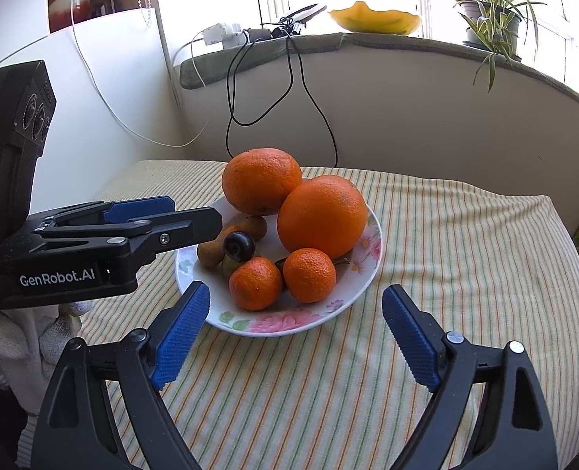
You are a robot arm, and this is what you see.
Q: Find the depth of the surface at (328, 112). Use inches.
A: 17
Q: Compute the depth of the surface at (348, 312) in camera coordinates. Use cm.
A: 17
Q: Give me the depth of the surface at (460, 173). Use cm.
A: 41
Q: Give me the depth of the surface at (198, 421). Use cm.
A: 12
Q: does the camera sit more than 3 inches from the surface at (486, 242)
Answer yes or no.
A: Yes
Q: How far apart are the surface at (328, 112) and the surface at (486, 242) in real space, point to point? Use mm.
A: 374
